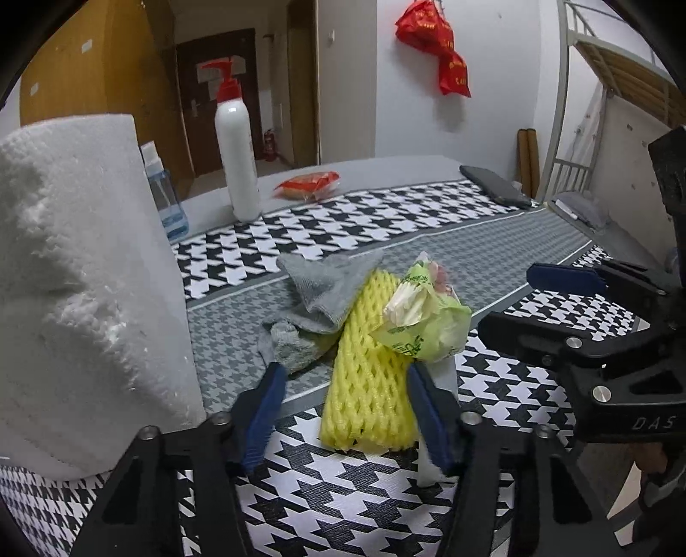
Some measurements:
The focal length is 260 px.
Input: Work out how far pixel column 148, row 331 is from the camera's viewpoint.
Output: Looks like 3.7 inches.
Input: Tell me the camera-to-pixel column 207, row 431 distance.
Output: It's about 2.6 inches away.
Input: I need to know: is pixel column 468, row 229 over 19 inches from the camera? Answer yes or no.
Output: No.
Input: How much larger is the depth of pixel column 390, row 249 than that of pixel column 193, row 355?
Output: Pixel column 390, row 249 sits 3.5 inches further back.
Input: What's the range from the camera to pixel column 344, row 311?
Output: It's roughly 5.5 inches from the lens.
